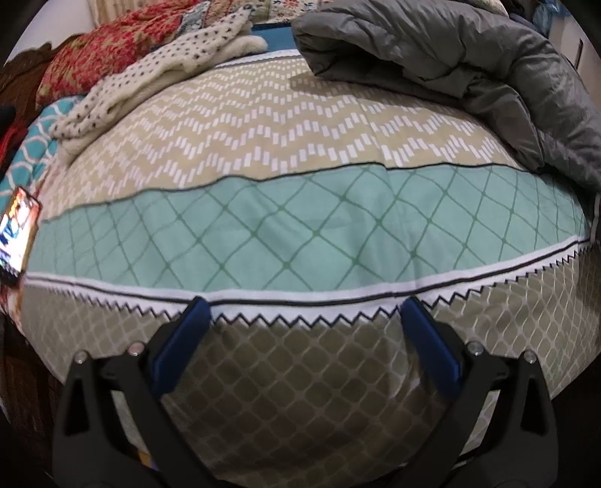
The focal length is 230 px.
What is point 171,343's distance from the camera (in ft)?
0.23

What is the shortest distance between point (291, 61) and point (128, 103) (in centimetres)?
24.9

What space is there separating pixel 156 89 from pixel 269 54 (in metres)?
0.19

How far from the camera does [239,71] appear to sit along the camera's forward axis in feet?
0.82

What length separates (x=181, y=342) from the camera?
0.255ft

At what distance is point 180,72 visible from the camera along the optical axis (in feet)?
0.80

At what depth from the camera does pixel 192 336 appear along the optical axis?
0.281ft

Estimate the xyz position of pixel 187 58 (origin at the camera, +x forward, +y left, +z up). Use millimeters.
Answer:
(226, 167, 264)

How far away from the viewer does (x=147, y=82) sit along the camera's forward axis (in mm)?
225

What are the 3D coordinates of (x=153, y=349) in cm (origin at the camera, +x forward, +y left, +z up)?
(6.6, 5.6, -4.1)

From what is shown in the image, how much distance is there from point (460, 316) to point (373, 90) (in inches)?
8.85

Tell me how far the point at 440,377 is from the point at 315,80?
278 millimetres

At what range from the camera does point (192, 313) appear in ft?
0.29

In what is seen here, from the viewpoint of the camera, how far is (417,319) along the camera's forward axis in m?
0.09

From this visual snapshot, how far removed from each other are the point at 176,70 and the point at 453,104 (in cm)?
37.7

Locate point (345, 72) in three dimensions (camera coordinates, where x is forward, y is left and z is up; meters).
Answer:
(0.196, -0.045, 0.178)

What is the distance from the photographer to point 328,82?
0.21m
